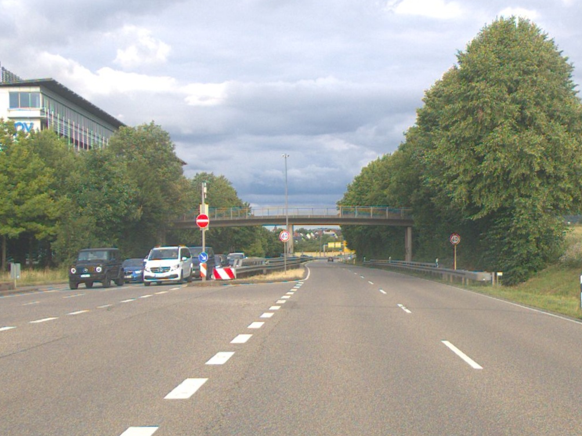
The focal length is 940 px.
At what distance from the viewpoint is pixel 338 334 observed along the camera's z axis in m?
17.5

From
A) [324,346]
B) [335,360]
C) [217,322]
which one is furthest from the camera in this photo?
[217,322]

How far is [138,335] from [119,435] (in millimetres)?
9697

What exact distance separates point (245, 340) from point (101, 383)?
555 centimetres

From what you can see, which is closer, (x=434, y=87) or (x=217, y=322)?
(x=217, y=322)

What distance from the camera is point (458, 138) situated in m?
47.0

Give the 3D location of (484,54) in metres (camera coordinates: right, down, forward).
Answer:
(9.82, -7.90, 47.27)

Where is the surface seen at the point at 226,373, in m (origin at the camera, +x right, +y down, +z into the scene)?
(-0.81, 1.87, 11.88)

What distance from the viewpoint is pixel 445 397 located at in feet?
32.3

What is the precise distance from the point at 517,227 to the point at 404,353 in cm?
3340

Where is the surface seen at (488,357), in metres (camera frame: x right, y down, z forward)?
(2.94, 1.98, 13.73)

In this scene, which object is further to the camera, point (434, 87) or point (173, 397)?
point (434, 87)

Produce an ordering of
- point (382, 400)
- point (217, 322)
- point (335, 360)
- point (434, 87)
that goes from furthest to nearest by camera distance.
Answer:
point (434, 87) → point (217, 322) → point (335, 360) → point (382, 400)

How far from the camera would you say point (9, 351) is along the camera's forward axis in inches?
591

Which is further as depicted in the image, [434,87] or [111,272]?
[434,87]

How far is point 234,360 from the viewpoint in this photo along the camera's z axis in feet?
43.4

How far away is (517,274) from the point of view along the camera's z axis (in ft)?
154

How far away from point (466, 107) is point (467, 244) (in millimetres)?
20839

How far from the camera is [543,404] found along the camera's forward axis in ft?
30.6

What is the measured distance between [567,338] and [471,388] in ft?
22.6

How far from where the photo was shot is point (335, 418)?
866 cm

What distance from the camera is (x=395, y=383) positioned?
1101 centimetres

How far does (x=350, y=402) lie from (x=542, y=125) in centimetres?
4038
